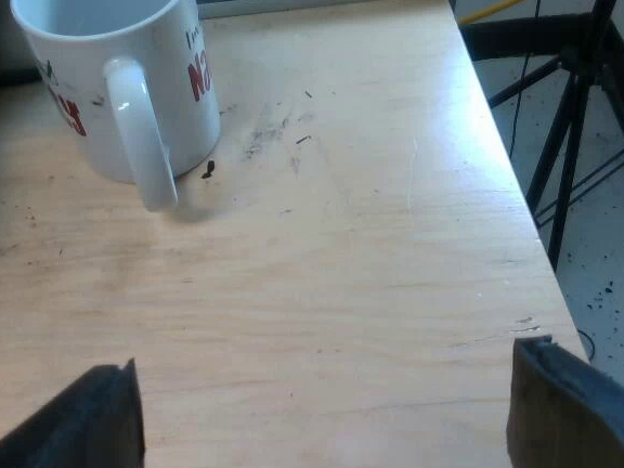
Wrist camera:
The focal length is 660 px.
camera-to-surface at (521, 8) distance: 1470 mm
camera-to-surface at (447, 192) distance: 354 mm
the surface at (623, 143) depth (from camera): 1427 mm
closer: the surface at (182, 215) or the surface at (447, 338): the surface at (447, 338)
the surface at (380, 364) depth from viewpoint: 295 mm
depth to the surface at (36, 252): 341 mm
